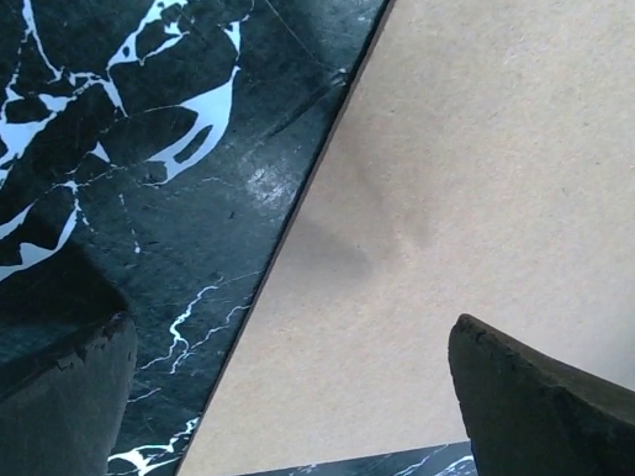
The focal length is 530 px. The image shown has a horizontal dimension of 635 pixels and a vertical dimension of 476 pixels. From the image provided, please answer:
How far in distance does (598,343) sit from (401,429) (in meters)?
0.107

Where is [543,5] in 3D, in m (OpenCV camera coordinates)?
(0.050, -0.051, 0.120)

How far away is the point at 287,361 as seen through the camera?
0.187m

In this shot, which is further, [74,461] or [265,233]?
[265,233]

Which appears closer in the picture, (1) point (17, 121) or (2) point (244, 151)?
(1) point (17, 121)

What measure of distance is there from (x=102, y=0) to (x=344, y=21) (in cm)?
4.5

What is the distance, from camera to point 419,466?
31.8cm

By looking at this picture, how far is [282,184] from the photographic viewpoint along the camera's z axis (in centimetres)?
13.1

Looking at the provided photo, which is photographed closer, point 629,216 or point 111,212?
point 111,212

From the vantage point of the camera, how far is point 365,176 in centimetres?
13.9

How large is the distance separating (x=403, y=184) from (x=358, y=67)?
0.127 ft

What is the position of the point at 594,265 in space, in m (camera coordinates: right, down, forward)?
(0.108, 0.011, 0.210)

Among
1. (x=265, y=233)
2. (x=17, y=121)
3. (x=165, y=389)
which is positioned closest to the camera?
(x=17, y=121)

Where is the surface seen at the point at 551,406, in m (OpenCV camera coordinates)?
(0.040, 0.029, 0.091)

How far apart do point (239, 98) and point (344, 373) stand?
127 mm

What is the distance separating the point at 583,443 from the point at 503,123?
8.6 cm

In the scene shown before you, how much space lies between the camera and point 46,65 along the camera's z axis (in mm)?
95

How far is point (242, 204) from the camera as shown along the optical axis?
13.2 centimetres

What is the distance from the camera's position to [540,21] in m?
0.123

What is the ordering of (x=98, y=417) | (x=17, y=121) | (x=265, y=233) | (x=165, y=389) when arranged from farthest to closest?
(x=165, y=389), (x=265, y=233), (x=98, y=417), (x=17, y=121)

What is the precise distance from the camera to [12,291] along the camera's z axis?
0.416 ft

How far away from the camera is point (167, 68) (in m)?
0.103

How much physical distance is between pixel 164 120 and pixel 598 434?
95mm
